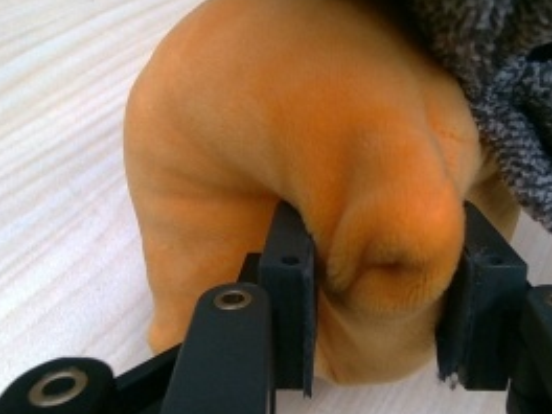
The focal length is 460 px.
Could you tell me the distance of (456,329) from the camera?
0.256ft

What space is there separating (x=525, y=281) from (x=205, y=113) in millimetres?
64

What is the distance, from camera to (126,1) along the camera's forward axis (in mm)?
266

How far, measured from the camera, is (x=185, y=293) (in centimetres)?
12.0

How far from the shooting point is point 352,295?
0.268ft

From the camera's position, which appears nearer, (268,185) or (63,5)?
(268,185)

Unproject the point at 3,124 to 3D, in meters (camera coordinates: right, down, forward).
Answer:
(-0.115, -0.035, 0.208)

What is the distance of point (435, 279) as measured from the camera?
0.074 metres

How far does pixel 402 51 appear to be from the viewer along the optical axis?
8.0 cm

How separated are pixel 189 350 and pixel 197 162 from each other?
44 mm

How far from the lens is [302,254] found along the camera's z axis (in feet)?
0.259

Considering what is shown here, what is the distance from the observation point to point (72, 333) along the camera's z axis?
0.163 metres

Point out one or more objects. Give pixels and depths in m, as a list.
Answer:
- orange plush [308, 145]: 0.077 m

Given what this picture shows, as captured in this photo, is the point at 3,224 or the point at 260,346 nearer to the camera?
the point at 260,346

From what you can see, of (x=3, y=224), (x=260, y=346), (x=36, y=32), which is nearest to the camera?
(x=260, y=346)

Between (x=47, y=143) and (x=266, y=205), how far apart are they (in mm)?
144

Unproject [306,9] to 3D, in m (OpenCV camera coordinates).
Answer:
(0.005, -0.034, 0.079)
